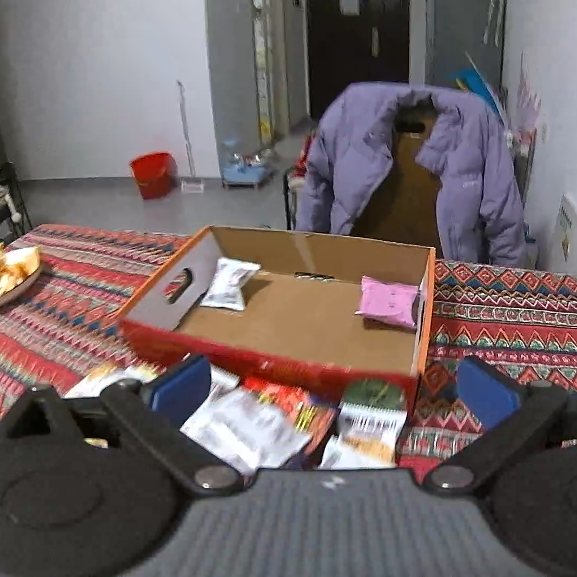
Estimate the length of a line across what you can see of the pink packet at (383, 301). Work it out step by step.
Actual size ≈ 6.6 cm
Endpoints: (360, 297), (413, 308)
Size in the image = √((413 - 360)² + (308 - 297)²) = 54 px
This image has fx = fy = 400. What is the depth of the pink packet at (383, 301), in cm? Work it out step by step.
Depth = focal length · actual size / size in the image = 400 · 6.6 / 54 = 48.9 cm
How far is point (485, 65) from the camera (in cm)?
242.3
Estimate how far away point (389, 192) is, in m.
1.176
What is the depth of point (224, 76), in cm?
264.7
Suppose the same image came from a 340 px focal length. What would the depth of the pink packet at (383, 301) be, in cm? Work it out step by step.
Depth = focal length · actual size / size in the image = 340 · 6.6 / 54 = 41.6 cm
